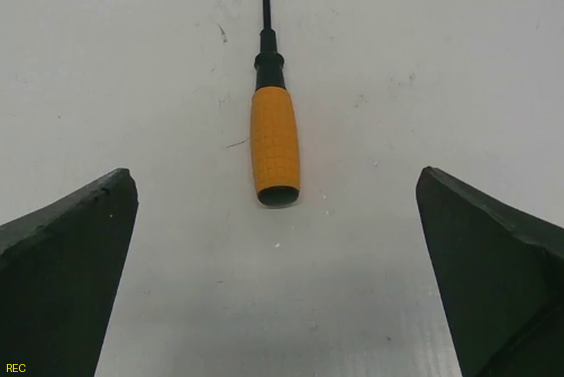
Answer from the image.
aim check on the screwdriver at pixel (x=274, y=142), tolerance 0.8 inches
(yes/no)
No.

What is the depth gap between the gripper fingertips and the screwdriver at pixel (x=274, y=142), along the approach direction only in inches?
Estimated 2.0 inches.

